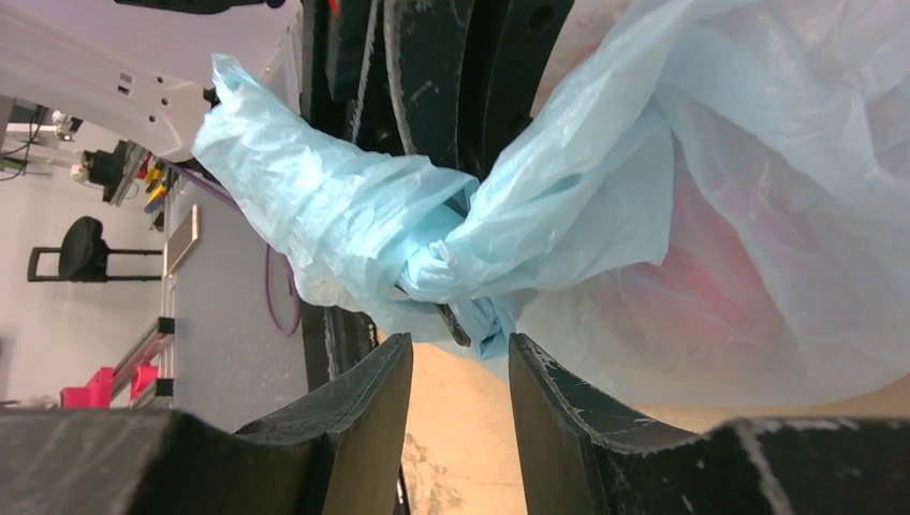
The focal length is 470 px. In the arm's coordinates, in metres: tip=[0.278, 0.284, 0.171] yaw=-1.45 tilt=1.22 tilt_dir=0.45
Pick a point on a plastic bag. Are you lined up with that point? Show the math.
Plastic bag: at (766, 335)
Going straight down, the gripper lands at: (639, 367)
Offset right in the image ≈ 0.063 m
Offset up in the image ≈ 0.012 m
Image right, in the arm's axes = (cos(yaw), sin(yaw)) = (cos(-1.45), sin(-1.45)) = (0.121, -0.993)
Image up, in the arm's axes = (-sin(yaw), cos(yaw)) = (0.993, 0.121)
Move = offset right * image right + offset up * image up = 0.063 * (0.121, -0.993) + 0.012 * (0.993, 0.121) = (0.020, -0.061) m
New position = tip + move = (0.278, 0.284) + (0.020, -0.061) = (0.298, 0.223) m
Distance to move = sqrt(0.020^2 + (-0.061)^2) = 0.064 m
Lined up (within 0.02 m)? 0.064 >= 0.02, so no
